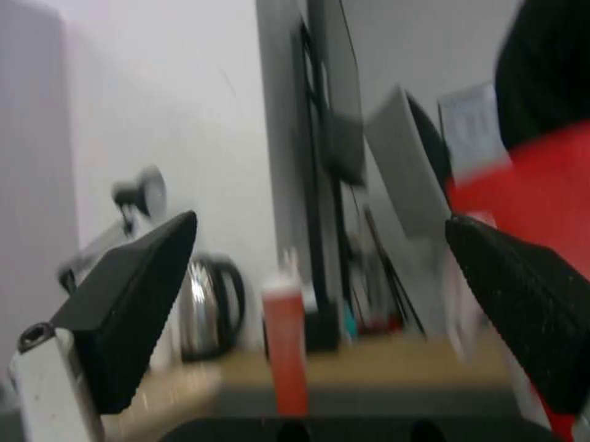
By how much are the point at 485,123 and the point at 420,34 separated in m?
0.965

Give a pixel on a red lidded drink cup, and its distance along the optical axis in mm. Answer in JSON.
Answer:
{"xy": [284, 349], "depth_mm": 527}

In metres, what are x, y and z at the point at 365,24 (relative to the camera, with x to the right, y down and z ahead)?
(0.736, -1.565, 3.178)

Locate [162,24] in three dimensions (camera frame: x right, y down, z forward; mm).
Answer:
(-456, -500, 1008)

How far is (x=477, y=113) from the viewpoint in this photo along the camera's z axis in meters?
2.561

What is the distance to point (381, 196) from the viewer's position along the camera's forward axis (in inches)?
117.30

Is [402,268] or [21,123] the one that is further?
[402,268]

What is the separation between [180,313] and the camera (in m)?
0.881

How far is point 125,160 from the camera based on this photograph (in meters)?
1.081

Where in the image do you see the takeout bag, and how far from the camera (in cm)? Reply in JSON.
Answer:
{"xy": [541, 190], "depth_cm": 26.2}

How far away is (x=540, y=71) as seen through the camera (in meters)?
0.958

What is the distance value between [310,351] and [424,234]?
4.263 feet

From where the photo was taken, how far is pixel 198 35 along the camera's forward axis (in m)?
0.970

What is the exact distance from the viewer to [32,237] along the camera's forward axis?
1032 mm

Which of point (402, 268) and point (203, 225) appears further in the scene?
point (402, 268)

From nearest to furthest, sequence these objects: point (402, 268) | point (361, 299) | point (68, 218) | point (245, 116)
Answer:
point (245, 116) < point (68, 218) < point (361, 299) < point (402, 268)

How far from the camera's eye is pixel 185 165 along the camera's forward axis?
1.011 m

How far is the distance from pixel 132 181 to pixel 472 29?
10.051ft

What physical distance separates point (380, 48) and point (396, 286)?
1842mm
